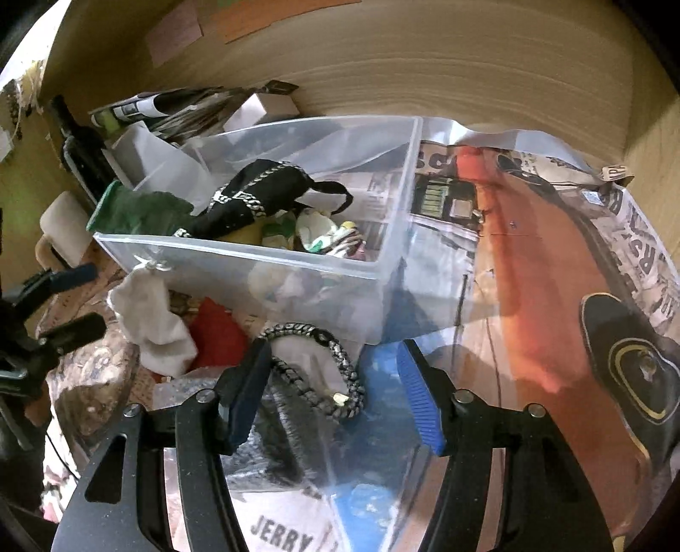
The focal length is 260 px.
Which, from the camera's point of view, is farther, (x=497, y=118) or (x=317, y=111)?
(x=317, y=111)

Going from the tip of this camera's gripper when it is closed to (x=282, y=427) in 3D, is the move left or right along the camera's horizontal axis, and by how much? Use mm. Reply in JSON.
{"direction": "left", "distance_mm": 23}

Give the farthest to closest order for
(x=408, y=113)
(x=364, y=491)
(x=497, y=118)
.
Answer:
(x=408, y=113) > (x=497, y=118) > (x=364, y=491)

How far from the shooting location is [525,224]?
0.173m

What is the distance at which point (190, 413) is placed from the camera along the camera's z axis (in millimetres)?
62

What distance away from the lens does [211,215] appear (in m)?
0.154

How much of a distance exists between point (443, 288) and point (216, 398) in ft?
0.464

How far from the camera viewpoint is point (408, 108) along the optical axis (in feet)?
0.824

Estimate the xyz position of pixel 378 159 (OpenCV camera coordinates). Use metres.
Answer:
(0.048, -0.130, 0.255)

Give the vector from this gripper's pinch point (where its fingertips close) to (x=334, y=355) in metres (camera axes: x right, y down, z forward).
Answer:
(-0.001, 0.004, 0.009)

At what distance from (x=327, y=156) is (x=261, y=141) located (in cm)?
7.3

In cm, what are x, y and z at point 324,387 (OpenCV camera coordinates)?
(-0.5, 5.6, 12.9)

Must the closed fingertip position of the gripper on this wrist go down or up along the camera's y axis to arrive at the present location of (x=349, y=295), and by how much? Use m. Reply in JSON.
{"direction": "up", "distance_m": 0.031}

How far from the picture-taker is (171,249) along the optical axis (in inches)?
4.98

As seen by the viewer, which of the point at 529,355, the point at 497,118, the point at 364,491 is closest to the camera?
the point at 364,491

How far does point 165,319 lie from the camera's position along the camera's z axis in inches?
5.88

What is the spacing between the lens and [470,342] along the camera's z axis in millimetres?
131

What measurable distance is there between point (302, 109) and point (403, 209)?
0.935 feet

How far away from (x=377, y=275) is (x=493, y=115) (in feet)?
0.901

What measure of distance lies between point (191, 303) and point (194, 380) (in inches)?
3.78

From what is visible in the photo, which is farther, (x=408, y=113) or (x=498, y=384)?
(x=408, y=113)

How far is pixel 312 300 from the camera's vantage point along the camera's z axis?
120 mm

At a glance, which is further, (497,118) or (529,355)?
(497,118)

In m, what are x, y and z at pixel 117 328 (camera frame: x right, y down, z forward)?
(-0.219, 0.048, 0.195)

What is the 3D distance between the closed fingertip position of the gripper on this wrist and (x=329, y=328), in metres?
0.018

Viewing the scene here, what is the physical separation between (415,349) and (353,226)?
0.331 ft

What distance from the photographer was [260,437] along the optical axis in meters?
0.090
